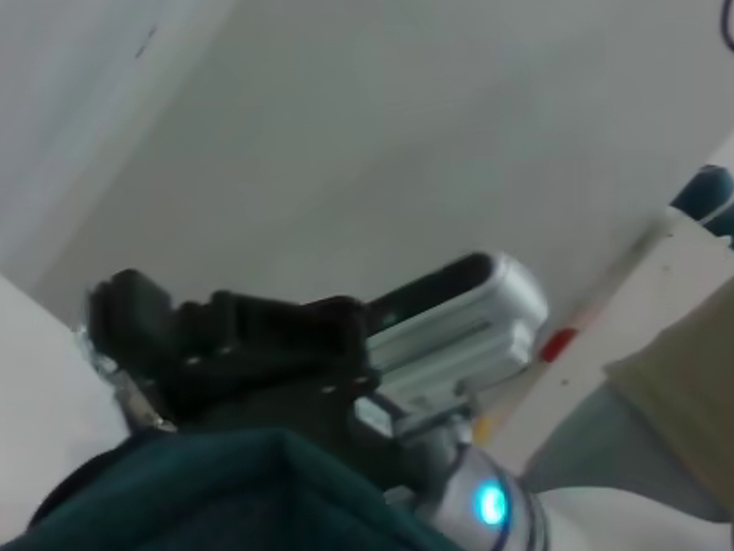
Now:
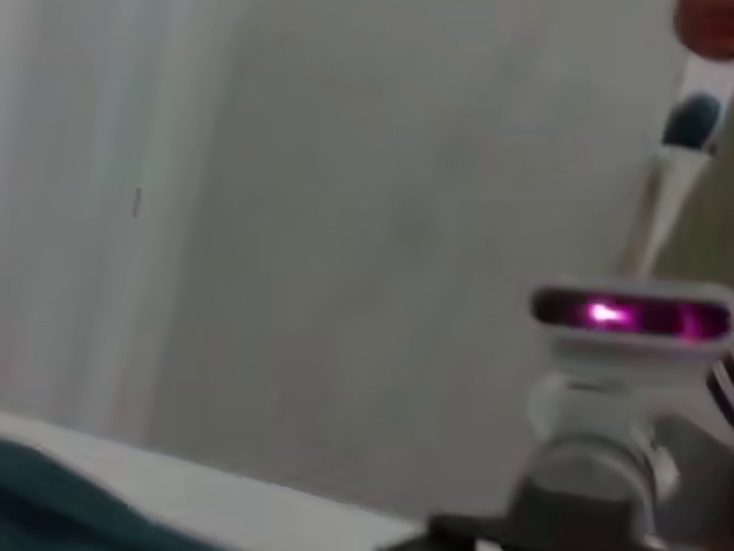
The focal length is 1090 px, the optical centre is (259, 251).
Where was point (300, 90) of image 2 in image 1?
out of view
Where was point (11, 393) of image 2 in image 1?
out of view
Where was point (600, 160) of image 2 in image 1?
[604, 197]
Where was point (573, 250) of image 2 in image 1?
[538, 272]
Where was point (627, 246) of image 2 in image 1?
[590, 291]
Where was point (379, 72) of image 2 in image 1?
[435, 15]
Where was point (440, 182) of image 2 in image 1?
[444, 151]
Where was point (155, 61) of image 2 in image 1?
out of view
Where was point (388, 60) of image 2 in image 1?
[449, 6]
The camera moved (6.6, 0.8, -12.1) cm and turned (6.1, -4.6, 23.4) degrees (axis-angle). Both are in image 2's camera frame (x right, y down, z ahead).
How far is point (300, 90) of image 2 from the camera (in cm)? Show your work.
Same point in image 1: out of view, so can't triangulate
Depth by eye ≈ 168.3 cm
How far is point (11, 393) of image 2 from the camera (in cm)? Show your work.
Same point in image 1: out of view, so can't triangulate
Depth by eye ≈ 110.4 cm
